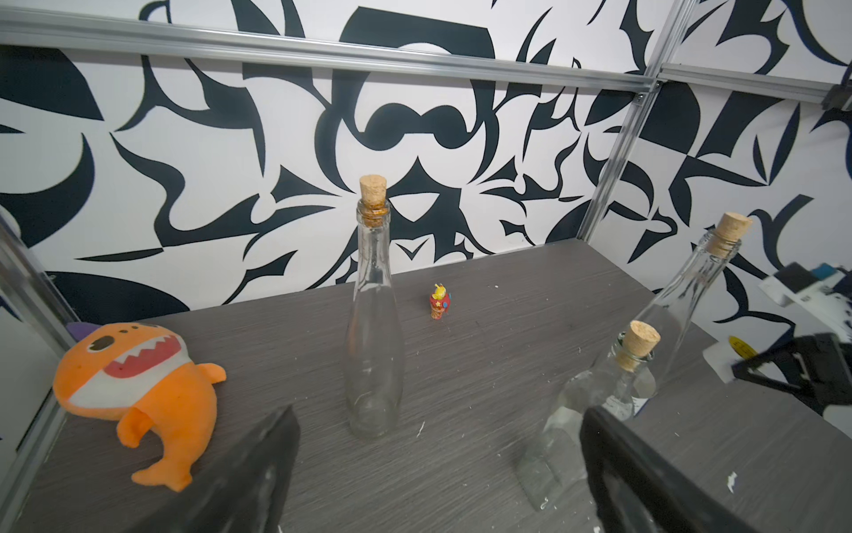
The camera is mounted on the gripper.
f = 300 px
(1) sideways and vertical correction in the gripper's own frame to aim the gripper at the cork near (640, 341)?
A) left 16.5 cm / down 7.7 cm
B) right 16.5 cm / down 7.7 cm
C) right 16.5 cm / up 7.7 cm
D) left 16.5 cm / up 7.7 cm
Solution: B
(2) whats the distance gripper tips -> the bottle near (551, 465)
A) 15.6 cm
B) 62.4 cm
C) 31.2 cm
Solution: C
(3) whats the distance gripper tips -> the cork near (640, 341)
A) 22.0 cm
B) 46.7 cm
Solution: A
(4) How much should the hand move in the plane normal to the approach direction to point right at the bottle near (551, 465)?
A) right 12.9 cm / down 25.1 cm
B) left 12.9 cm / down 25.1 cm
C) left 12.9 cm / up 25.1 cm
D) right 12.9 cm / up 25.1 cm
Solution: A
